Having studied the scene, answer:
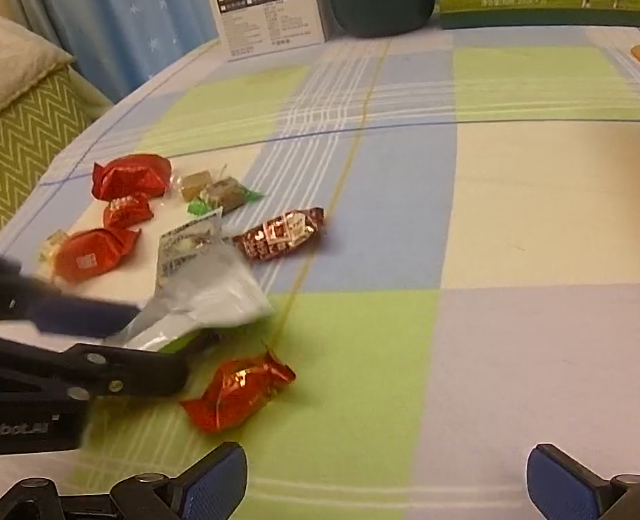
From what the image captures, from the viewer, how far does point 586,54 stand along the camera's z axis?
1.422 feet

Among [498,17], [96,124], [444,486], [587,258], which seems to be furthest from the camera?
[96,124]

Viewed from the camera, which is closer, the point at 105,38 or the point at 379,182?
the point at 379,182

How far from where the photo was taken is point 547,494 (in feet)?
0.357

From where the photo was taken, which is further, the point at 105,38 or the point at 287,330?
the point at 105,38

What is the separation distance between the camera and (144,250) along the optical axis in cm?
33.1

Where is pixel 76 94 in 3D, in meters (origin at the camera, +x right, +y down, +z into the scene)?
(-0.647, -0.449, 1.236)

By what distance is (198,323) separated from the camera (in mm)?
222

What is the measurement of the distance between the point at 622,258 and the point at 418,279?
0.329 ft

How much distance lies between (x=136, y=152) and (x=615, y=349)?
17.07 inches

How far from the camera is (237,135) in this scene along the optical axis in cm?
43.4

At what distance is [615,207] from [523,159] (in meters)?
0.072

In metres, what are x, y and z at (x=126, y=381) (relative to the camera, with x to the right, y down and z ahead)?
(-0.073, 0.043, 0.184)

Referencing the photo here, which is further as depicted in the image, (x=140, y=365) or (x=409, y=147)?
(x=409, y=147)

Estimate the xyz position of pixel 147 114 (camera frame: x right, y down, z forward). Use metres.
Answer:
(-0.196, -0.167, 0.559)

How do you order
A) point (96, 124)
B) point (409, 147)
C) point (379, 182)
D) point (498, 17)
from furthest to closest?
point (96, 124) → point (498, 17) → point (409, 147) → point (379, 182)

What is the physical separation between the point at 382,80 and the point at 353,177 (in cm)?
16.9

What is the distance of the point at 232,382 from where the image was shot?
0.657 feet

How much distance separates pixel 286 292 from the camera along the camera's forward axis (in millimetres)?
261

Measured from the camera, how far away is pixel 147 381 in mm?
193

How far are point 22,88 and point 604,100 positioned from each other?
4.015ft

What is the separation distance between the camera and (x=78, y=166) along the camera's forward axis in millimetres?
497

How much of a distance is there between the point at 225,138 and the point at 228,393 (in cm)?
28.8
